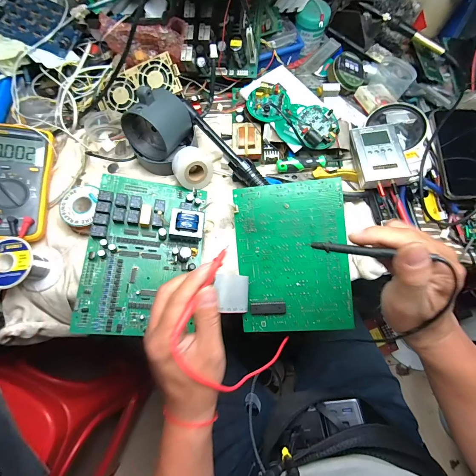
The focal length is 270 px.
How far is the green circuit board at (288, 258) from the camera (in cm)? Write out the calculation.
Edge pixels: (293, 182), (293, 332)
Real size: about 22.1 cm
Size in the image = 332 - 182 = 150 px
Distance from the camera = focal length * real size / size in the image = 270 * 22.1 / 150 = 39.8 cm
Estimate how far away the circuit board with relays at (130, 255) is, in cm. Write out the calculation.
Edge pixels: (157, 183), (126, 336)
Real size: about 22.7 cm
Size in the image = sqrt((157 - 126)^2 + (336 - 183)^2) = 156 px
Distance from the camera = focal length * real size / size in the image = 270 * 22.7 / 156 = 39.3 cm
